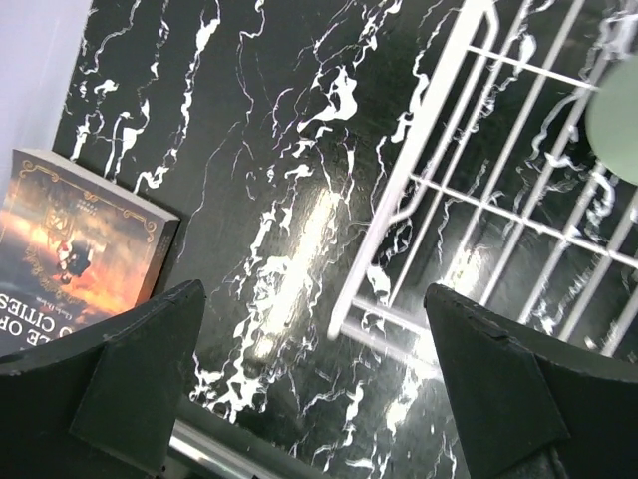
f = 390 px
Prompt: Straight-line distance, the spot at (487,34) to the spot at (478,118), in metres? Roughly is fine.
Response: 0.06 metres

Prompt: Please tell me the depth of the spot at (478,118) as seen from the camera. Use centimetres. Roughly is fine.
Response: 28 centimetres

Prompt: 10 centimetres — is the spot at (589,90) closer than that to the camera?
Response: No

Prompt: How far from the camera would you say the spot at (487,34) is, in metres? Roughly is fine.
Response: 0.27 metres

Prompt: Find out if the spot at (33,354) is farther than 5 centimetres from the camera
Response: Yes

